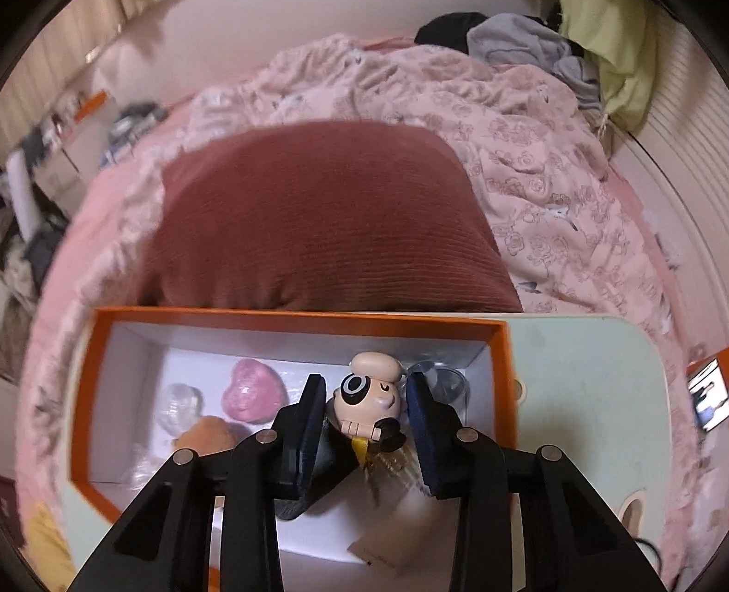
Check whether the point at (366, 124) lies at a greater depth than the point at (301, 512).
yes
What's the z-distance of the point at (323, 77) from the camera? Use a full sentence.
The camera's distance to the point at (323, 77) comes out to 53.6 centimeters.
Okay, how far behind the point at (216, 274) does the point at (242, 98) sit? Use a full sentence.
Relative to the point at (216, 274), the point at (242, 98) is further back by 39.5 centimeters.
